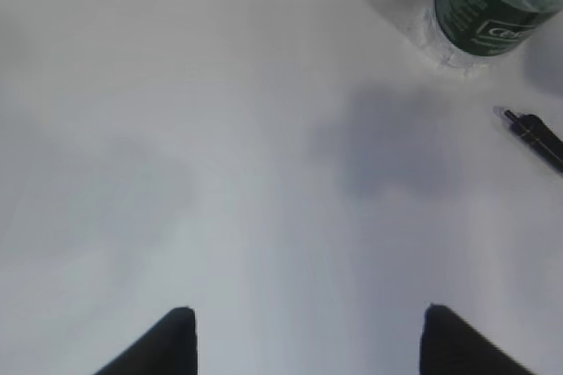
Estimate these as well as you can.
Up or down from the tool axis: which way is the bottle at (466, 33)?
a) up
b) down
a
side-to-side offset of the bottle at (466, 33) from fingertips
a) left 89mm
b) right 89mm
b
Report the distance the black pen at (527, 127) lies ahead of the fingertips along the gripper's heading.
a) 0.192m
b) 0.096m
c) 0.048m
a
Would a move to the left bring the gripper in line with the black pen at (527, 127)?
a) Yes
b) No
b
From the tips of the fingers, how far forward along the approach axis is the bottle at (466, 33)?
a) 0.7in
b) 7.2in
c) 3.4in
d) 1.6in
b
